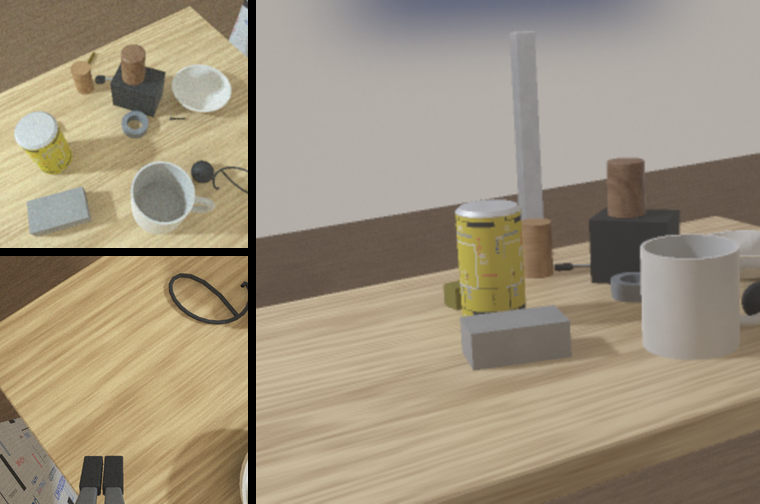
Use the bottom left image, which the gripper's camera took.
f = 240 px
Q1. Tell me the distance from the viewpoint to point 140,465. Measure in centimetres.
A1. Estimated at 22.9 cm.

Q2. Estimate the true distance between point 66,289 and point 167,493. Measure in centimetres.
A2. My estimate is 21.7 cm.

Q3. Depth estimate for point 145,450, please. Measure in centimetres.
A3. I'd estimate 23.1 cm.

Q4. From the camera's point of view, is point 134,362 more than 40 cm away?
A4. Nope.

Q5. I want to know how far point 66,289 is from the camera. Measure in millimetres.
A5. 233 mm from the camera.

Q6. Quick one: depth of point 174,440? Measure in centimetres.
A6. About 23.5 cm.

